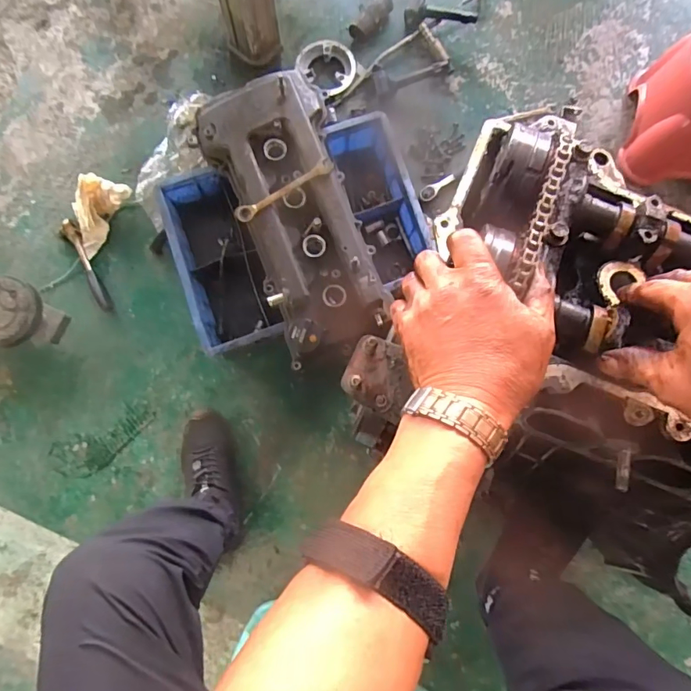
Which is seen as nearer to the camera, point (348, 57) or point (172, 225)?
point (172, 225)

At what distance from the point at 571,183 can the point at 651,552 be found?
534 millimetres

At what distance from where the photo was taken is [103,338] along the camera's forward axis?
0.893 metres

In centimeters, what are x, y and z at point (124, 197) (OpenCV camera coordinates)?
(-42.3, -28.4, 88.9)

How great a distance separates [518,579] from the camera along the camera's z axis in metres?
0.546

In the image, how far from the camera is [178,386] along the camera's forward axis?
0.880 meters

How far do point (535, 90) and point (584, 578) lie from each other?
0.920 metres

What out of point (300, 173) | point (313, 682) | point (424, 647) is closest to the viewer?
point (313, 682)

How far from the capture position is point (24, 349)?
34.65 inches

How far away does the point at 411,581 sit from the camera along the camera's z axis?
8.07 inches

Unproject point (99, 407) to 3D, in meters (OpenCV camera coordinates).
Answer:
(-0.472, 0.119, 0.890)

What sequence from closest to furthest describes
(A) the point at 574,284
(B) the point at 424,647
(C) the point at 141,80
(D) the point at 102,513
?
(B) the point at 424,647 < (A) the point at 574,284 < (D) the point at 102,513 < (C) the point at 141,80

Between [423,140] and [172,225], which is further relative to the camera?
[423,140]

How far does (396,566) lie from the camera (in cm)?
20.2

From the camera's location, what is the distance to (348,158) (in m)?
0.870

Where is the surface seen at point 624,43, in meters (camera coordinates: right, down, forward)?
(0.542, -0.588, 0.901)

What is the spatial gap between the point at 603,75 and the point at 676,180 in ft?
0.811

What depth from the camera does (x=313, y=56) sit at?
0.912 metres

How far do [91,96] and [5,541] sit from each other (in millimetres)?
865

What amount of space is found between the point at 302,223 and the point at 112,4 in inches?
26.37

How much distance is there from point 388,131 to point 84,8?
689mm

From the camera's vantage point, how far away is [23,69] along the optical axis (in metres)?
0.933

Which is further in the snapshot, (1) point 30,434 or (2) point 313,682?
(1) point 30,434
